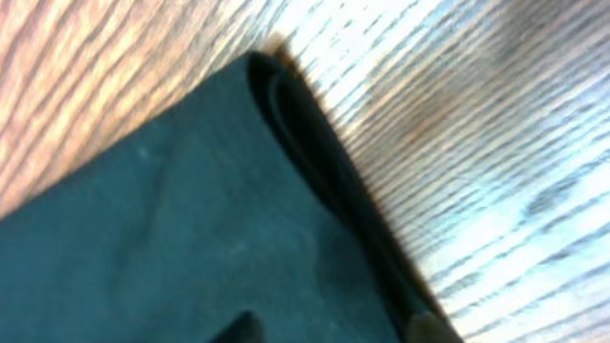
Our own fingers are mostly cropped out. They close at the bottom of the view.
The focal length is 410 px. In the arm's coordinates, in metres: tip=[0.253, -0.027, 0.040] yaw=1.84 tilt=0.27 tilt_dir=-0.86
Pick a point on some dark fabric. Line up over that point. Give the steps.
Dark fabric: pixel (188, 235)
Where the gripper would land: (369, 218)
Gap right in the image ≈ -0.070 m
Gap up in the image ≈ -0.019 m
Image right, in the arm's axes = (cos(yaw), sin(yaw)) = (cos(1.84), sin(1.84)) = (-0.266, 0.964)
Image up, in the arm's axes = (-sin(yaw), cos(yaw)) = (-0.964, -0.266)
Move = gap right × image right + gap up × image up = -0.070 × (-0.266, 0.964) + (-0.019) × (-0.964, -0.266) = (0.037, -0.062) m
Target = tip + move = (0.253, -0.027) + (0.037, -0.062) = (0.290, -0.089) m
Distance to move = √(0.037² + (-0.062)²) = 0.072 m
Lined up before the move (within 0.02 m)? 0.072 ≥ 0.02, so no
